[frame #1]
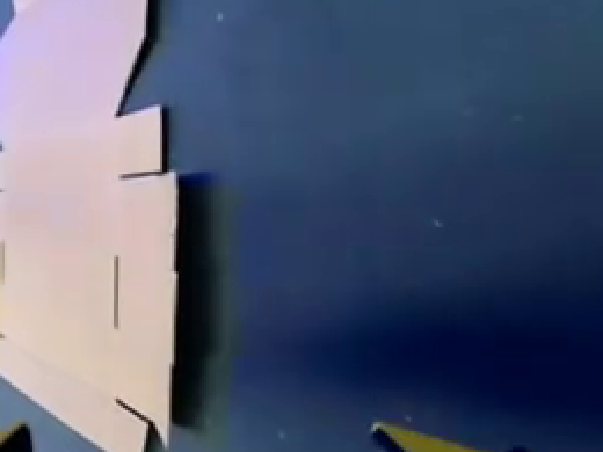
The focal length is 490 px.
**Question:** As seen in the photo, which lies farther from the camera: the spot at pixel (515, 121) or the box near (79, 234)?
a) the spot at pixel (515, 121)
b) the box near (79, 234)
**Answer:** b

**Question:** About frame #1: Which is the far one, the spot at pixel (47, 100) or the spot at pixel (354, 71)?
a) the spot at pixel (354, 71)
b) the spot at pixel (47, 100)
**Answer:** b

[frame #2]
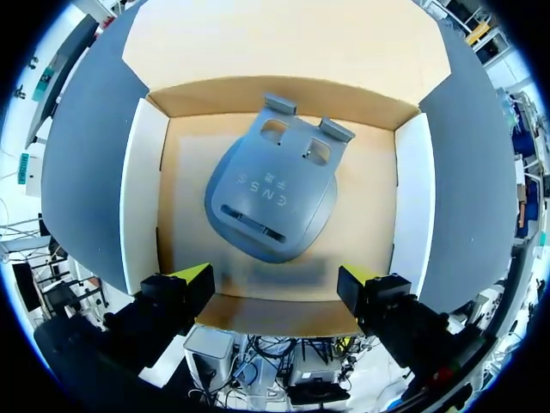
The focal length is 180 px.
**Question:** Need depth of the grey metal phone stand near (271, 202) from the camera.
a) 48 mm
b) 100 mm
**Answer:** b

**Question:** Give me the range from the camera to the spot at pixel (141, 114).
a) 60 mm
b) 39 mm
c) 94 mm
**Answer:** c

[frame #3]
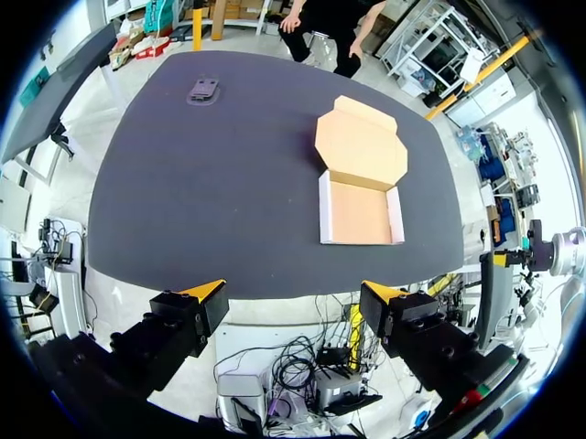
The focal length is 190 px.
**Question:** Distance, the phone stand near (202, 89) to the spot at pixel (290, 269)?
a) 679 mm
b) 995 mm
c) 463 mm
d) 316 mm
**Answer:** c

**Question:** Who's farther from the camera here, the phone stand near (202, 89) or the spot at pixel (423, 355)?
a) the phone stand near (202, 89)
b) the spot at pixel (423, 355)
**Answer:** a

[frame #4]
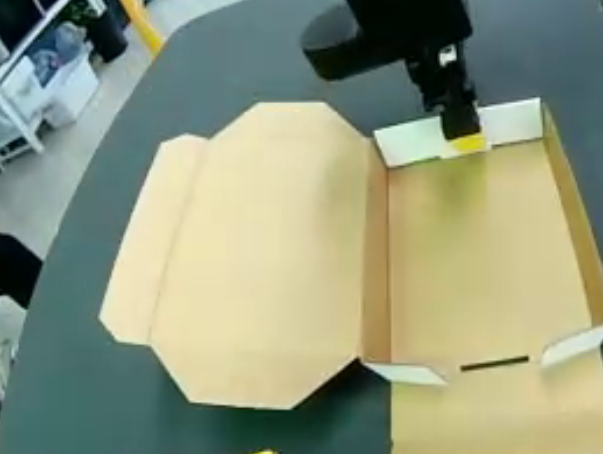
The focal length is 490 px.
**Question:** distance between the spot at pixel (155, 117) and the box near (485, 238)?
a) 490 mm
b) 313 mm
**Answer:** a

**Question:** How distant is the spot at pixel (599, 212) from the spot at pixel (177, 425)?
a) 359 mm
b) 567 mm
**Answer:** a

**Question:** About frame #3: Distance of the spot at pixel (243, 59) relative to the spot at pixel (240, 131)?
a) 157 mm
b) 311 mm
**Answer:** b

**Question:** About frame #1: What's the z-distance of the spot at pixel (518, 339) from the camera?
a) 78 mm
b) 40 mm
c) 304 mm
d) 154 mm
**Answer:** d

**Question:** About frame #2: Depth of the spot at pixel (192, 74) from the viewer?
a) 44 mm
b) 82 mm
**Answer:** b

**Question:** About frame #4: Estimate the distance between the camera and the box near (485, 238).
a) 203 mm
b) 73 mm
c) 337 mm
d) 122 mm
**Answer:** c

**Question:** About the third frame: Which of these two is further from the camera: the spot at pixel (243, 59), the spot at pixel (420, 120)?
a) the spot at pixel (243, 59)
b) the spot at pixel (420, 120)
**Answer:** b

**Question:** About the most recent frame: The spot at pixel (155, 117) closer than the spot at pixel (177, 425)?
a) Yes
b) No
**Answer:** b

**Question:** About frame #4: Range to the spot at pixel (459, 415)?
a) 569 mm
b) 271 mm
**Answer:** b

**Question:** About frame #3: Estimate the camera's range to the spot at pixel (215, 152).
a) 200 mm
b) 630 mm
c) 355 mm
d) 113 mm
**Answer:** c

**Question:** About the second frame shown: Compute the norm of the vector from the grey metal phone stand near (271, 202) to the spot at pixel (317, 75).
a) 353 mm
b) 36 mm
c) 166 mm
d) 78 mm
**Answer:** d

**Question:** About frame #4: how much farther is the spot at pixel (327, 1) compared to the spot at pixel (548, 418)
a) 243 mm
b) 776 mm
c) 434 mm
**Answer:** c

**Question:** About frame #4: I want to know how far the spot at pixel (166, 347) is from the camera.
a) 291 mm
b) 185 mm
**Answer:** a

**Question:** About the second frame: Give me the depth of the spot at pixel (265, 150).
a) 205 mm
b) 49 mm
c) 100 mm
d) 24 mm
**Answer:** c

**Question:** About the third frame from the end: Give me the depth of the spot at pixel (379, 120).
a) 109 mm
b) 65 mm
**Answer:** a

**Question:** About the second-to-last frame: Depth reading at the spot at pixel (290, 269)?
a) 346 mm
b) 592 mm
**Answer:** a

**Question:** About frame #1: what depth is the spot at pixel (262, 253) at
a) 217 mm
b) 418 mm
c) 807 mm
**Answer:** a

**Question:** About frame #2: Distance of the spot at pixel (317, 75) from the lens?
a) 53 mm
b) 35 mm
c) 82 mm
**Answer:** c

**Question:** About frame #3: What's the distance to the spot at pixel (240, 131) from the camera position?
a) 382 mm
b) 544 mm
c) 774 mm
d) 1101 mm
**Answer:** a

